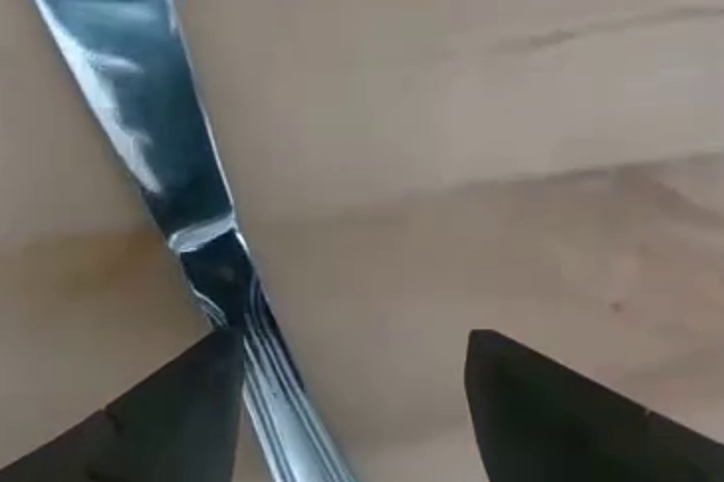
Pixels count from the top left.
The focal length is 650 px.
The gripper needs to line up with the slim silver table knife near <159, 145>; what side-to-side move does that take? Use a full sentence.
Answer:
With respect to the gripper tips, the lateral displacement of the slim silver table knife near <159, 145> is 0.033 m to the left.
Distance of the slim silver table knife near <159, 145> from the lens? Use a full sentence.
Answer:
Seen from the camera, the slim silver table knife near <159, 145> lies at a depth of 0.101 m.
